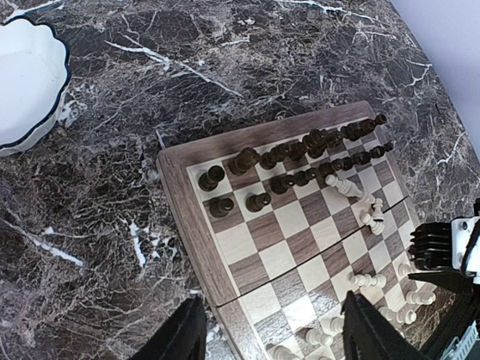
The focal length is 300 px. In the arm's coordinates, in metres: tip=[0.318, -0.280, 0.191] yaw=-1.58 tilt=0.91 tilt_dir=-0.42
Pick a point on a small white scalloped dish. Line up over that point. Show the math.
Small white scalloped dish: at (35, 73)
Going straight down, the gripper lands at: (182, 284)
Gap right in the image ≈ -0.178 m
Gap up in the image ≈ 0.177 m
Image right, in the arm's axes = (cos(yaw), sin(yaw)) = (cos(-1.58), sin(-1.58)) = (-0.009, -1.000)
Image up, in the arm's axes = (-sin(yaw), cos(yaw)) = (1.000, -0.009)
Move = gap right × image right + gap up × image up = -0.178 × (-0.009, -1.000) + 0.177 × (1.000, -0.009) = (0.179, 0.176) m
Target = tip + move = (0.318, -0.280) + (0.179, 0.176) = (0.497, -0.104) m
Length of the move = √(0.179² + 0.176²) = 0.251 m
Lined up before moving (within 0.02 m)? 0.251 ≥ 0.02, so no
